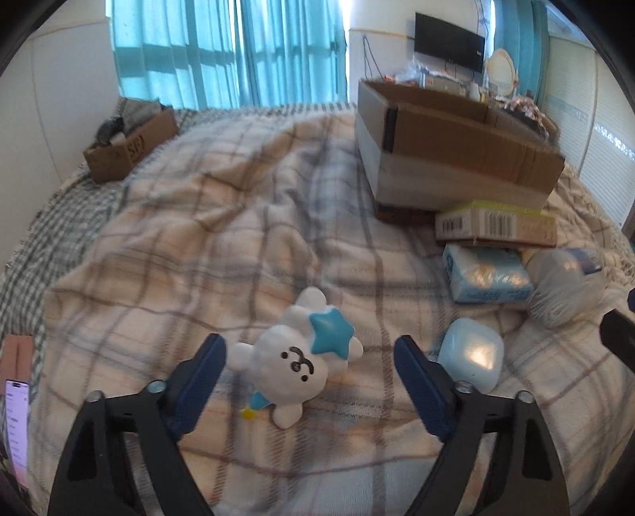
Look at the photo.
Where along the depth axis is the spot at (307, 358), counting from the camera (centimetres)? 11 centimetres
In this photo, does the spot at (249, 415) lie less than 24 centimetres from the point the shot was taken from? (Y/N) Y
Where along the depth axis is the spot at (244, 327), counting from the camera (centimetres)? 16 centimetres
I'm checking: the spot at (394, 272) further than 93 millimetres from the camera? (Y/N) Y
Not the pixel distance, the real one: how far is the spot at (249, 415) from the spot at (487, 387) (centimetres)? 14 centimetres
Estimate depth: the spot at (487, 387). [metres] 0.11 metres
